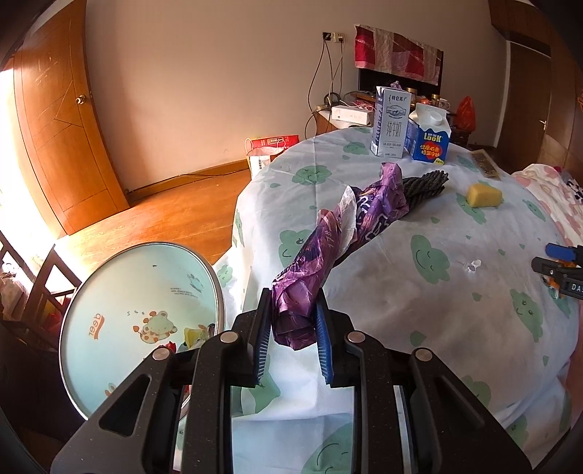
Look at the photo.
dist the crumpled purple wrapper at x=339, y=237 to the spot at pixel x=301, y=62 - 1672 mm.
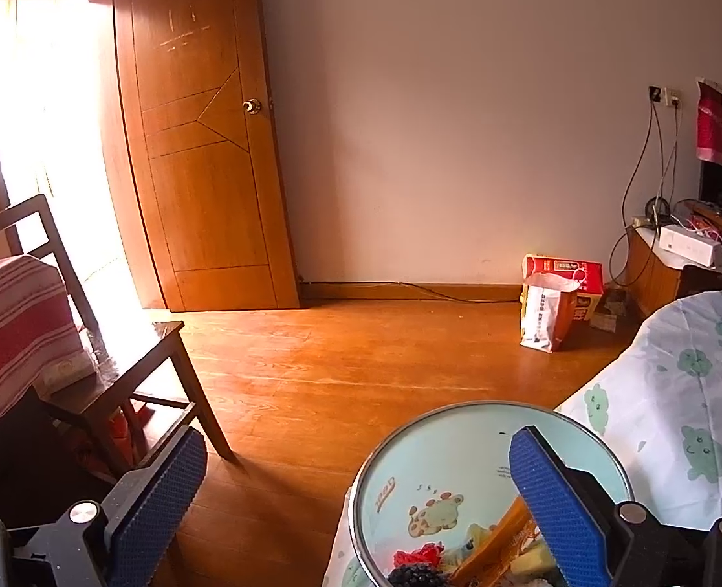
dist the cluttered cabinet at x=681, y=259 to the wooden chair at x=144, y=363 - 1728 mm.
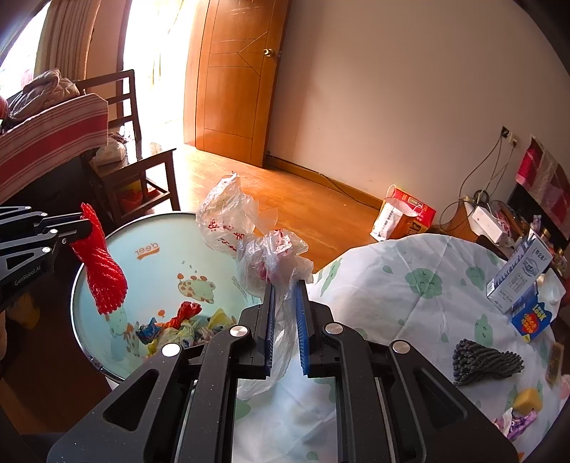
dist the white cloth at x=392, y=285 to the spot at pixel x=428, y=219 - 1295 mm.
